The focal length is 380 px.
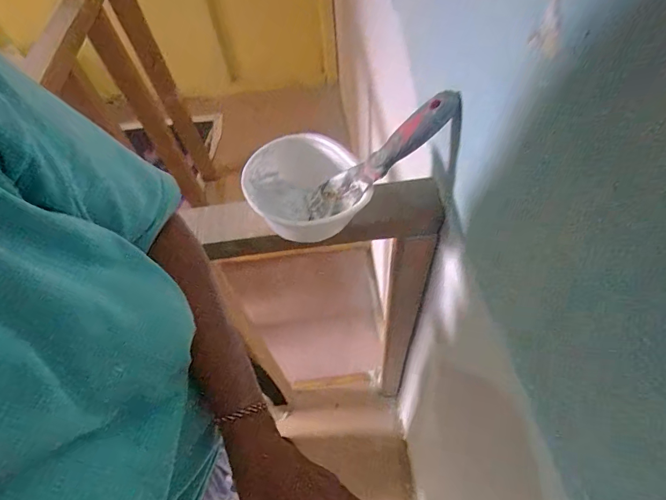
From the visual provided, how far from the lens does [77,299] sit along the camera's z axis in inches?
7.92

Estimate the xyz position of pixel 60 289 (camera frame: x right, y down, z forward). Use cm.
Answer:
(-14.0, 2.1, 19.3)

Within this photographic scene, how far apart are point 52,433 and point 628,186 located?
22.00 inches

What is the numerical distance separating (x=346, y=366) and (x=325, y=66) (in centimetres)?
162.8

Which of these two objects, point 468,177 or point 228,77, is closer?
point 468,177

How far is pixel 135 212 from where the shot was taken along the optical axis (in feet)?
0.940

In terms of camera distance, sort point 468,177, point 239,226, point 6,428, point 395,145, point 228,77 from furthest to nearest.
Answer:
1. point 228,77
2. point 468,177
3. point 239,226
4. point 395,145
5. point 6,428

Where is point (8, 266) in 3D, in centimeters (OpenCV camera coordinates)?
(-14.8, 0.8, 17.2)

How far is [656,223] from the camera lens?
450mm

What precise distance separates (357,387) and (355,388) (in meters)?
0.015

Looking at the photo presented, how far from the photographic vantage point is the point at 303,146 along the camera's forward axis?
454 mm

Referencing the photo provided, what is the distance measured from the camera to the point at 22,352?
17.3 centimetres

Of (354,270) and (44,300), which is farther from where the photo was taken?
(354,270)

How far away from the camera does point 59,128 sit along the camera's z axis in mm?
225

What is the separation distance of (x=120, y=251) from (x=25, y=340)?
0.251ft

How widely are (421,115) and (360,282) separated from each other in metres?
1.083

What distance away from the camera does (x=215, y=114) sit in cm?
194.1

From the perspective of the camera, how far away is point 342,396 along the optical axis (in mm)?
1246

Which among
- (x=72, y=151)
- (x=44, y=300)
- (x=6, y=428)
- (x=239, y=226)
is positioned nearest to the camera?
(x=6, y=428)

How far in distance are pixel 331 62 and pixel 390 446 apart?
1861mm

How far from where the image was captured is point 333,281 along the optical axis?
1.462m

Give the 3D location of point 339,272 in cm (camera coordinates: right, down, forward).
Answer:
(2.4, 8.8, 145.4)

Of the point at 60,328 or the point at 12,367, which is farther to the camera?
the point at 60,328
